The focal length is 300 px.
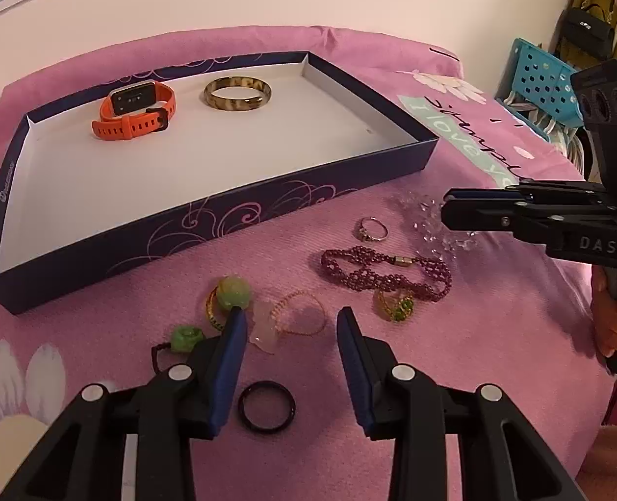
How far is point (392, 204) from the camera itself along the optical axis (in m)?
0.191

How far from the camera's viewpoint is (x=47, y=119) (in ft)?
0.555

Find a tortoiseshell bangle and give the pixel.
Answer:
(238,93)

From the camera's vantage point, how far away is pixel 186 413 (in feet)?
0.208

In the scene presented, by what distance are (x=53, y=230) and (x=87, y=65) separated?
0.224 m

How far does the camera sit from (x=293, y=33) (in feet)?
1.046

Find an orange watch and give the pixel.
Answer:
[135, 112]

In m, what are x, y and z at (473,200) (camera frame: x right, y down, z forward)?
(0.094, -0.027, 0.151)

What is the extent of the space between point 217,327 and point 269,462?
0.199 feet

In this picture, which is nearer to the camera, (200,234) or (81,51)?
(200,234)

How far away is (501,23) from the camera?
47.5 centimetres

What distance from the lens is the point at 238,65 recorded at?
0.251m

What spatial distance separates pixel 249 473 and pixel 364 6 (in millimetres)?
531

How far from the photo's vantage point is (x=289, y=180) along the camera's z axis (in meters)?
0.146

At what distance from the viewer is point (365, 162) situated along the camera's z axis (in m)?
0.170

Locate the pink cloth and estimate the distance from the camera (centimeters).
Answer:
[484,345], 13.8 centimeters

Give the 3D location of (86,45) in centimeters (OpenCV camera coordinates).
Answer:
(-24.3, -22.7, 20.5)

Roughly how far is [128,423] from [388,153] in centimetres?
18.5

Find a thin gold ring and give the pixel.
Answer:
[302,313]

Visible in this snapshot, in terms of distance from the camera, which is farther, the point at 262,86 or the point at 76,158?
the point at 262,86

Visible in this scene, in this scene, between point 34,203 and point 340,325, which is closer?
point 340,325
